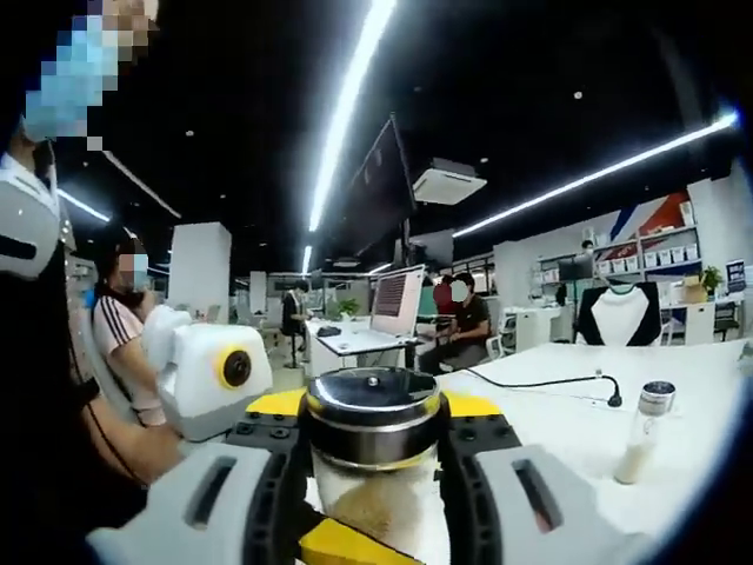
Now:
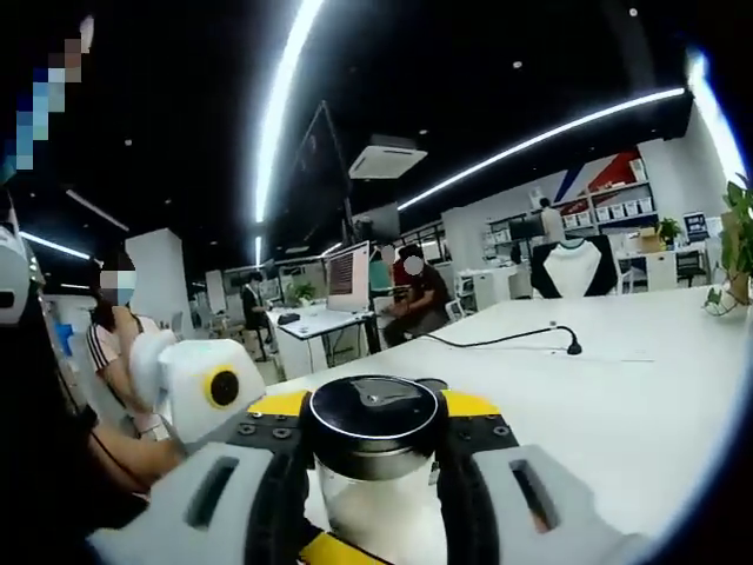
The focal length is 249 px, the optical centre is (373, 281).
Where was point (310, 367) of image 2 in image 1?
hidden
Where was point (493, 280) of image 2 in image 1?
[536, 320]
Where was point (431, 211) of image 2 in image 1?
[486, 241]
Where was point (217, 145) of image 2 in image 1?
[278, 148]
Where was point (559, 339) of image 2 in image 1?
[600, 389]
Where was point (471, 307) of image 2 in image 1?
[509, 346]
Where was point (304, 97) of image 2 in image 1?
[368, 112]
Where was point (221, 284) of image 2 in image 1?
[265, 285]
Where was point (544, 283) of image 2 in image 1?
[589, 328]
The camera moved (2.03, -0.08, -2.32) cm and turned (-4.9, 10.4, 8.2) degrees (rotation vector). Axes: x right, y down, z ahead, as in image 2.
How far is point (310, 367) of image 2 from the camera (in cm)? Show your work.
In image 1: hidden, so can't triangulate
Depth by eye ≈ 210.9 cm
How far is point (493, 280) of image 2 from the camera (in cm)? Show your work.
In image 1: (536, 320)
Lens distortion: too large to triangulate
Depth by eye ≈ 320.2 cm
